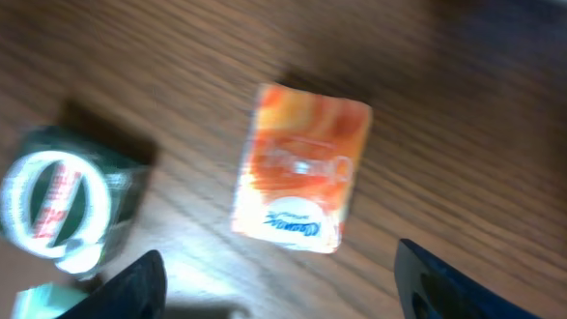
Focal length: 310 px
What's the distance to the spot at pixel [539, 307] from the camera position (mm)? Roughly 172 mm.
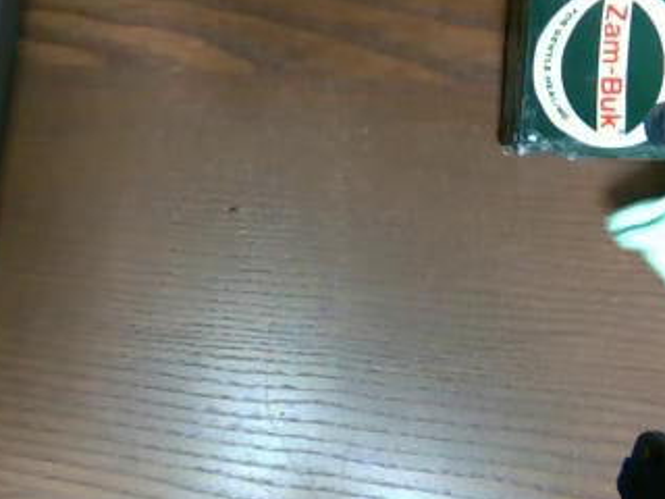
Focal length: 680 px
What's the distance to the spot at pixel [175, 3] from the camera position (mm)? Roughly 259 mm.
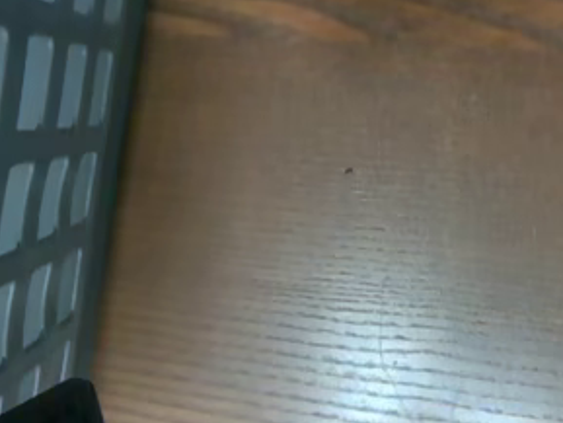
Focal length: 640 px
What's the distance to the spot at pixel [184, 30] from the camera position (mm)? Roughly 280 mm.
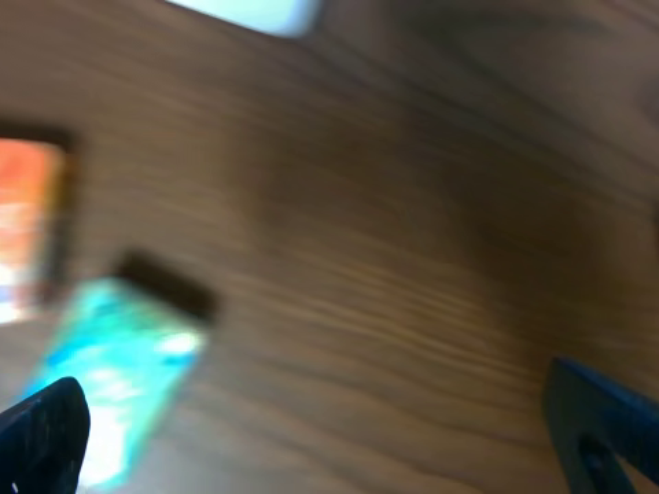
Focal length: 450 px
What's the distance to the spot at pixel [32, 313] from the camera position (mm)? Roughly 194 mm.
